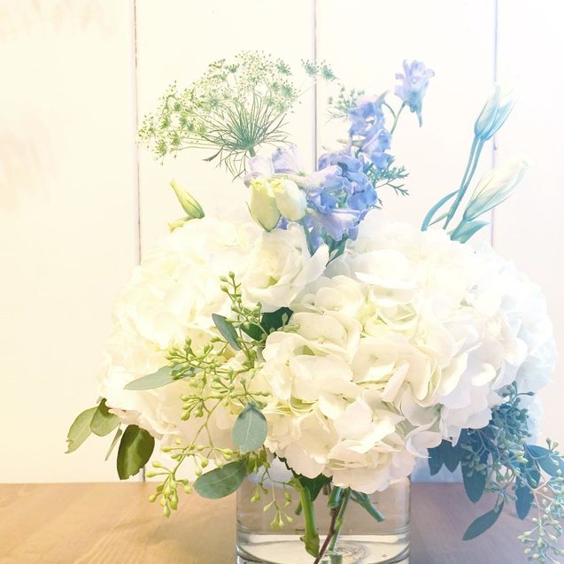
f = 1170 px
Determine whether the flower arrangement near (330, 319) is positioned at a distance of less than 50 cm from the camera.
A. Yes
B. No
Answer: B. No
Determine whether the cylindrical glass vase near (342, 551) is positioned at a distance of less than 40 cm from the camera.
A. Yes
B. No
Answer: B. No
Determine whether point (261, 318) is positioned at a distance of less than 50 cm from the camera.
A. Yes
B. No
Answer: B. No
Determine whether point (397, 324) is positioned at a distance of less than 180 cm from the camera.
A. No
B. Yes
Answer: B. Yes
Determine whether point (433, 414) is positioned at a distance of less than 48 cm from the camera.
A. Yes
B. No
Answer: B. No
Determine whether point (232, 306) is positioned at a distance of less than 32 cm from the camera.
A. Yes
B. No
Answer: B. No
